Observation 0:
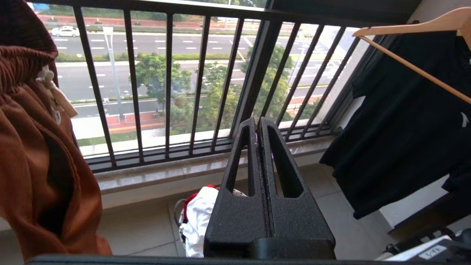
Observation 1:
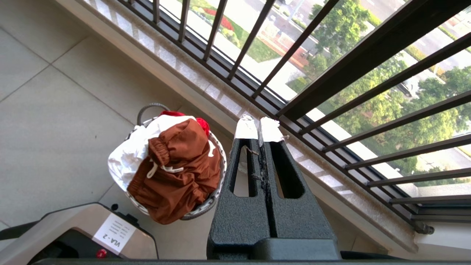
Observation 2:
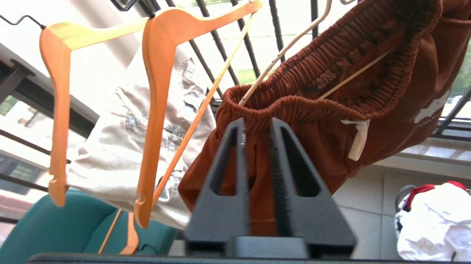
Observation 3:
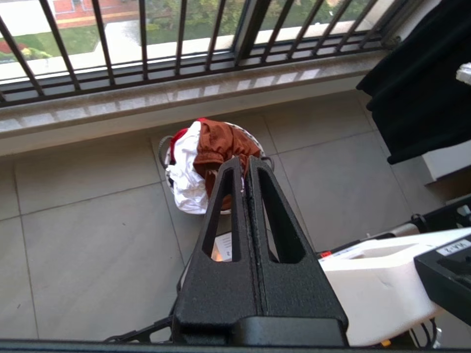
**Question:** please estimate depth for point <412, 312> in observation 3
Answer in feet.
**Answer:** 1.1 ft

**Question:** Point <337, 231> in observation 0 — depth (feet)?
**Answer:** 5.0 ft

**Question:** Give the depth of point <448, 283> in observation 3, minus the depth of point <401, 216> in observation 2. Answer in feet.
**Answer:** -2.2 ft

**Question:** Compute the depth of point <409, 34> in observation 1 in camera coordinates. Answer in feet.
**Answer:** 1.8 ft

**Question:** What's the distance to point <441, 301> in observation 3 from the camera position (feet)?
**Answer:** 1.0 ft

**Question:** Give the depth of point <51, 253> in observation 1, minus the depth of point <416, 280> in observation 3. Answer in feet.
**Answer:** 1.4 ft

